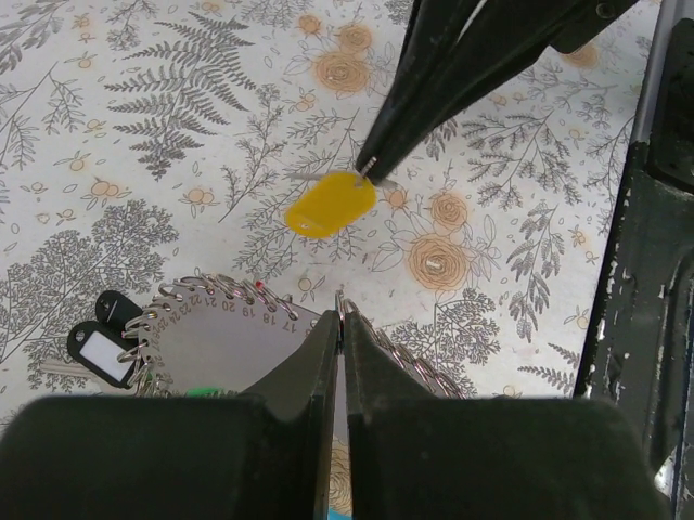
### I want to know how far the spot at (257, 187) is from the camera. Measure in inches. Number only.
11.1

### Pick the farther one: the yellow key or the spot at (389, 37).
spot at (389, 37)

